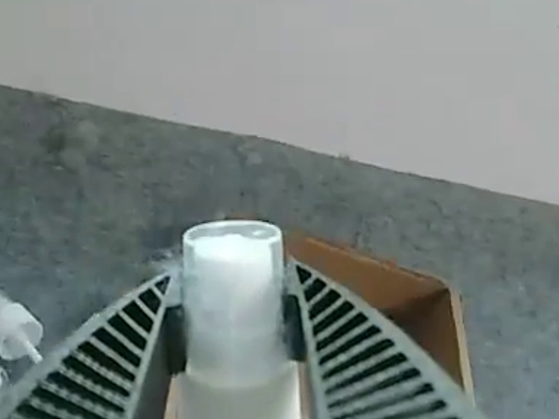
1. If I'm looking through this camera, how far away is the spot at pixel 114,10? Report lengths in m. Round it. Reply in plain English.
From the lens, the spot at pixel 114,10 is about 0.55m away.
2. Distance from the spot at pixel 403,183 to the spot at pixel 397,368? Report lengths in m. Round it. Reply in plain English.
Taking depth into account, the spot at pixel 397,368 and the spot at pixel 403,183 are 0.63m apart.
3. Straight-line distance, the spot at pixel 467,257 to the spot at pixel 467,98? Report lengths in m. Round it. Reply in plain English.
The spot at pixel 467,257 and the spot at pixel 467,98 sit about 0.15m from each other.
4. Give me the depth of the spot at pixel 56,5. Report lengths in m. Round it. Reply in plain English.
The spot at pixel 56,5 lies at roughly 0.54m from the camera.
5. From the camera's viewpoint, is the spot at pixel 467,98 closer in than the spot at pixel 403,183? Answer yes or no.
Yes.
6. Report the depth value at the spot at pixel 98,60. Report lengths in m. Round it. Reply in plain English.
The range from the camera to the spot at pixel 98,60 is 0.58m.
